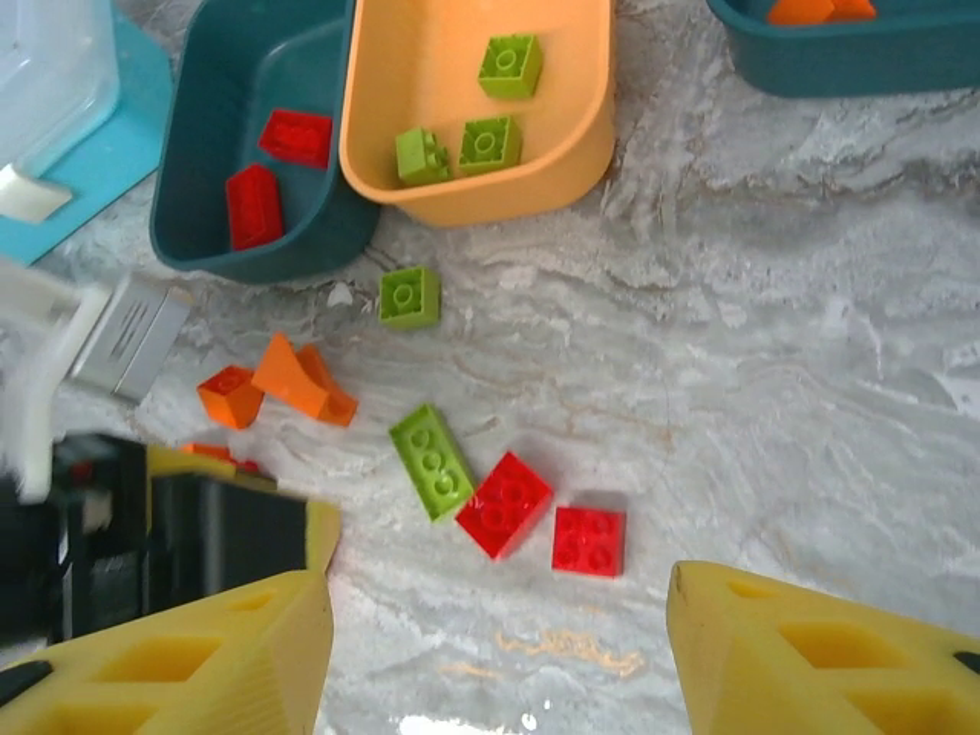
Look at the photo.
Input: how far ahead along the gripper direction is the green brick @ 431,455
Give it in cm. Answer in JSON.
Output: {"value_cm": 22.3}
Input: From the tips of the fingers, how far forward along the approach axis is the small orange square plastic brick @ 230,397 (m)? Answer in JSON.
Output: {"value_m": 0.285}
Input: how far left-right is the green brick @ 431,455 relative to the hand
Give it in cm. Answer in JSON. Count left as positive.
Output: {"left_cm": 3.6}
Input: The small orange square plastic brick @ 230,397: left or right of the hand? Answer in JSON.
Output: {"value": "left"}
